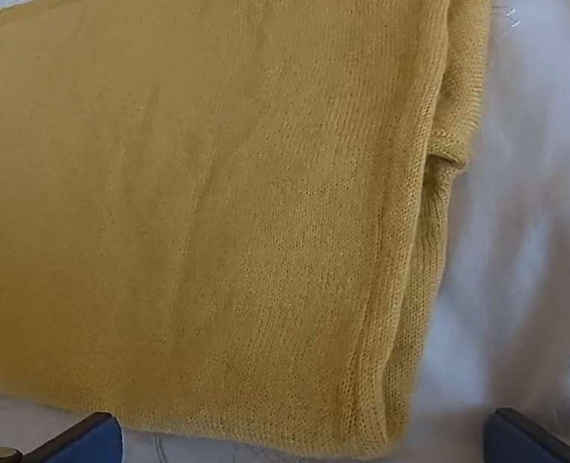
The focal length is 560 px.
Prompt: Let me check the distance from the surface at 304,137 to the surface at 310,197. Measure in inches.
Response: 0.8 inches

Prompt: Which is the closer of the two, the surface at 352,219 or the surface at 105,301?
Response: the surface at 352,219

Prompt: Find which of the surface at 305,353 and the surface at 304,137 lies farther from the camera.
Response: the surface at 304,137

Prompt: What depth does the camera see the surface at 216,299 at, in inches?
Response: 6.2 inches

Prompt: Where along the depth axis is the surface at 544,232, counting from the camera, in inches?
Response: 4.9 inches

